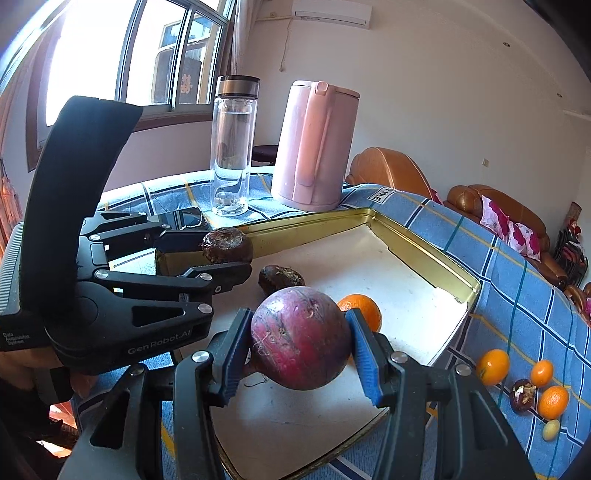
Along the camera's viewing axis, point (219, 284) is 5.4 in out.
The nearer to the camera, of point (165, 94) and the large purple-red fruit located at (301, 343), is the large purple-red fruit located at (301, 343).
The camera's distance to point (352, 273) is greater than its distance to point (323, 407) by 5.1 in.
